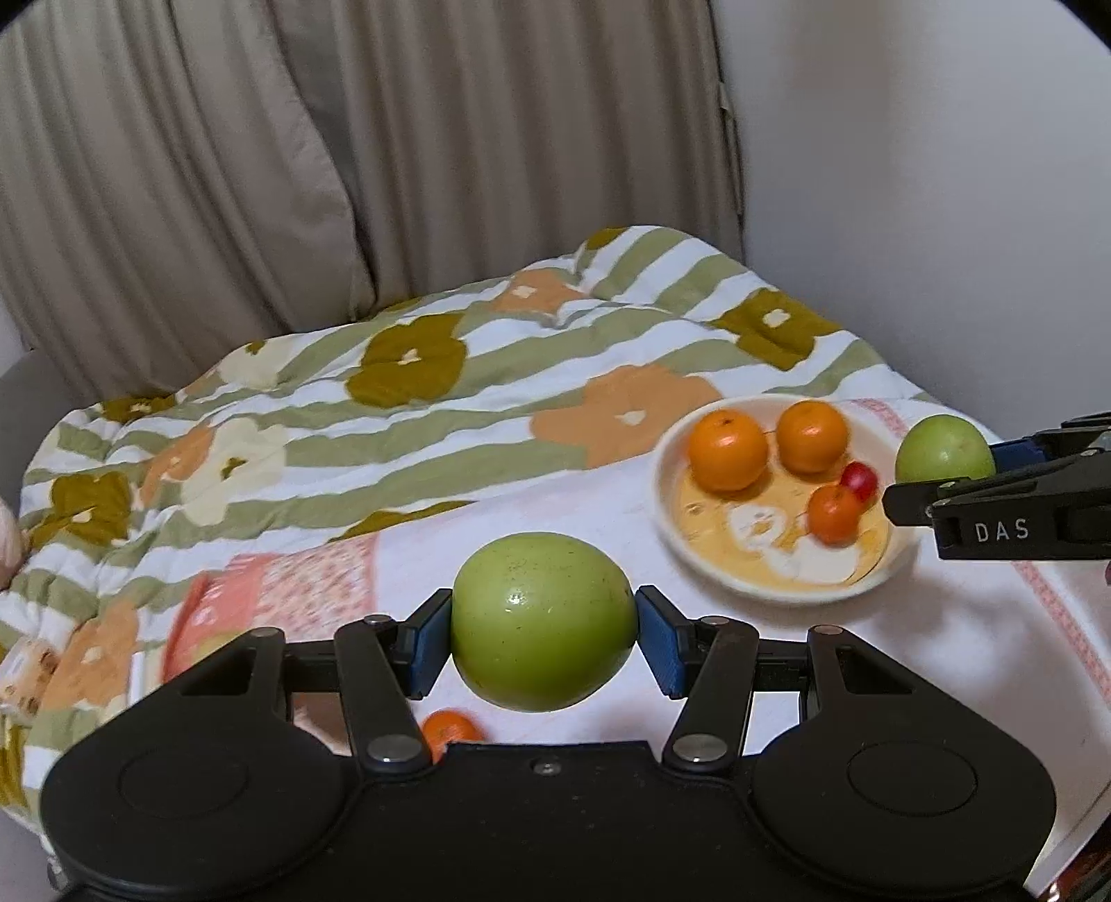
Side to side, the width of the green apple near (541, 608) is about 4.7 cm.
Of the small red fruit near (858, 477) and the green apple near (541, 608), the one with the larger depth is the small red fruit.
